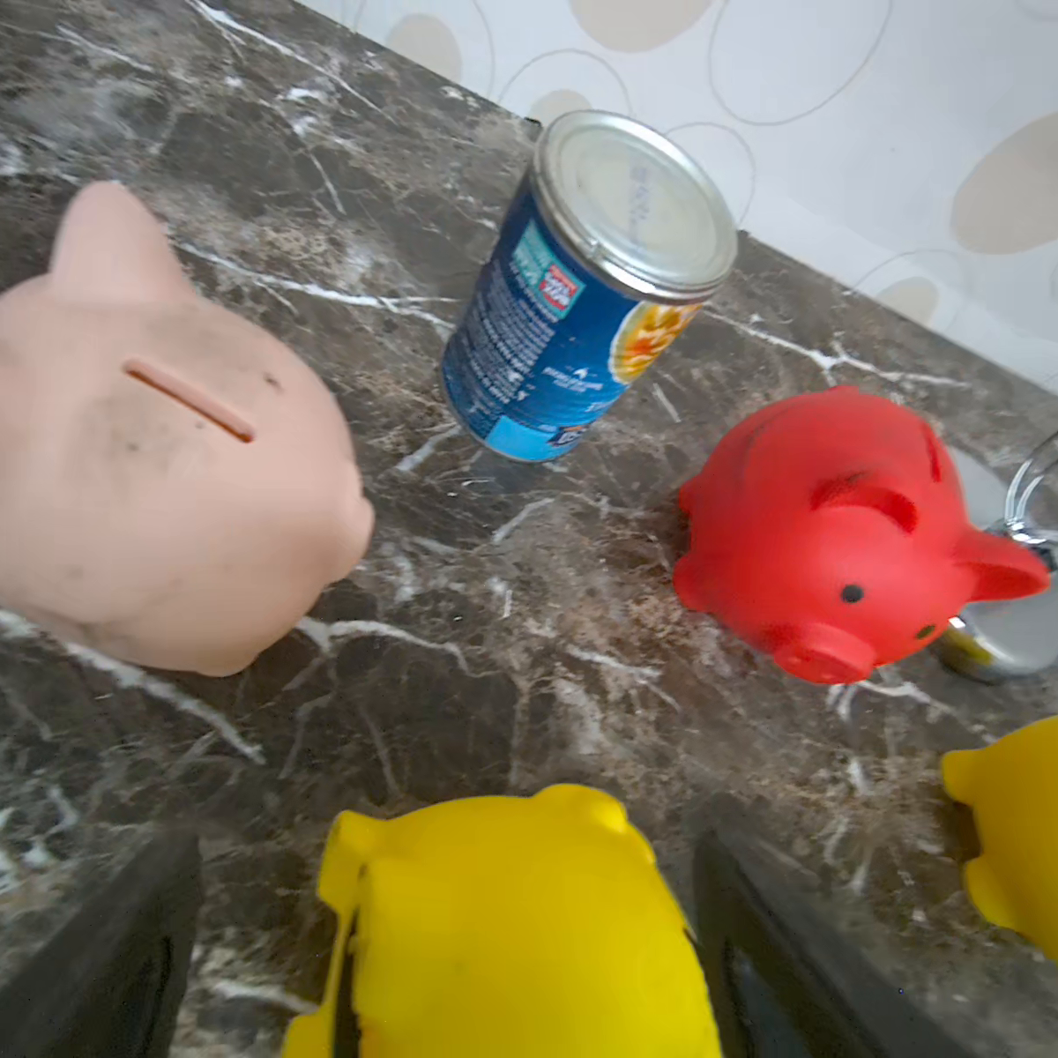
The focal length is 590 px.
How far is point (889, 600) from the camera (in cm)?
21.8
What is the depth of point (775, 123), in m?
0.431
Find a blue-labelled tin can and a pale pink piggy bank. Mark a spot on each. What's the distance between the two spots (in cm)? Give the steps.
Blue-labelled tin can: pixel (617, 240), depth: about 20.3 cm
Pale pink piggy bank: pixel (117, 446), depth: about 13.1 cm
Offset in the image plane: about 15.2 cm
Depth offset = 20.3 - 13.1 = 7.2 cm
Distance = sqrt(offset in the image plane^2 + depth offset^2) = sqrt(15.2^2 + 7.2^2) = 16.8 cm
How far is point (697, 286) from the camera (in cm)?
20.7
